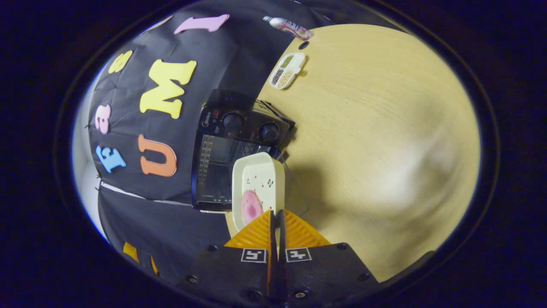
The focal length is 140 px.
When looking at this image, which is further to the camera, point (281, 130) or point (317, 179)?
point (281, 130)

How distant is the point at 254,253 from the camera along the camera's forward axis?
0.199 feet

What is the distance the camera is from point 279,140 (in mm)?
295

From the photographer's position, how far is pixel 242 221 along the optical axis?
8.36 inches

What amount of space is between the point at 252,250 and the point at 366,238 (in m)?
0.162

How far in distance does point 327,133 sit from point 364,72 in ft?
0.508

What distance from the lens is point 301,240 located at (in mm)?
82

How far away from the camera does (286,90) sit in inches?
13.90

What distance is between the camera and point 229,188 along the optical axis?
430 millimetres

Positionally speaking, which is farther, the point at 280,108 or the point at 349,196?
the point at 280,108

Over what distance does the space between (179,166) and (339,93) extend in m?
0.910

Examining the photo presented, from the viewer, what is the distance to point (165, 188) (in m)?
0.775

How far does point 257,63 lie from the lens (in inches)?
19.18

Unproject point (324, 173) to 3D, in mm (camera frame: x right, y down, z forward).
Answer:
(83, 30, 214)

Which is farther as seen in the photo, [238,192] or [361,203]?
[238,192]

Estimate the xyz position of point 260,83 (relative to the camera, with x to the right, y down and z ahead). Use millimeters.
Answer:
(-69, -404, 564)

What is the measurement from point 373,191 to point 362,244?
9.0cm
